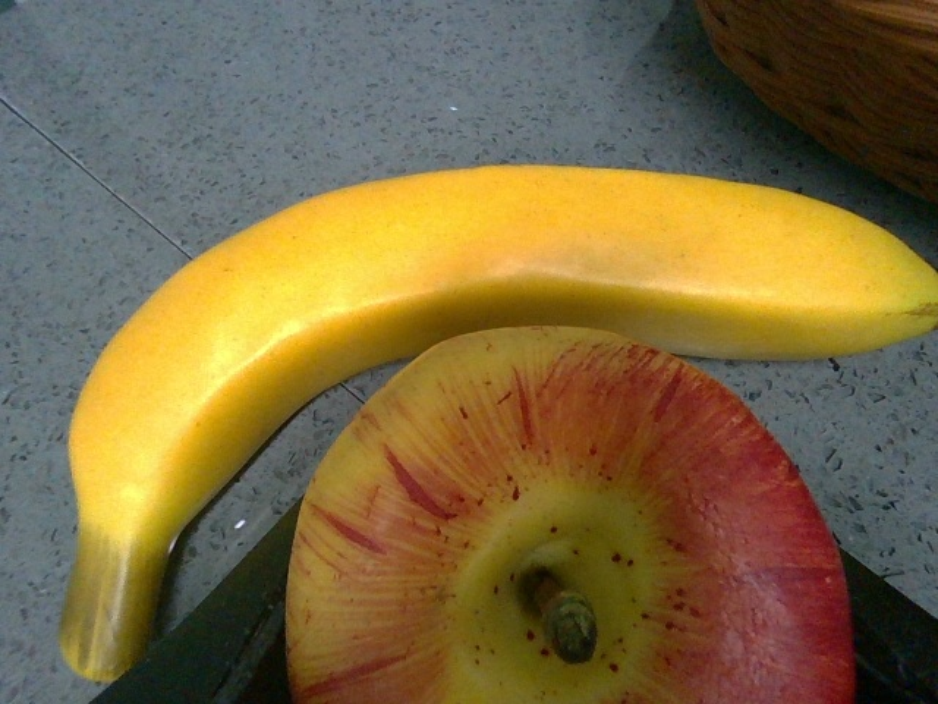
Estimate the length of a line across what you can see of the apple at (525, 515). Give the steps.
True size ≈ 5.7 cm
Endpoints: (299, 515), (821, 515)
Apparent size = 821 - 299 = 522 px
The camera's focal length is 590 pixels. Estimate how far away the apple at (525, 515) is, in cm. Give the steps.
Depth = focal length × true size / apparent size = 590 × 5.7 / 522 = 6.4 cm
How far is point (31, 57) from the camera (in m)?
0.23
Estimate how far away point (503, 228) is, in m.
0.12
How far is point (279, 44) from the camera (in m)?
0.21
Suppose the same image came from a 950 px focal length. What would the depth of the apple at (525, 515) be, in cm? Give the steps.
Depth = focal length × true size / apparent size = 950 × 5.7 / 522 = 10.4 cm
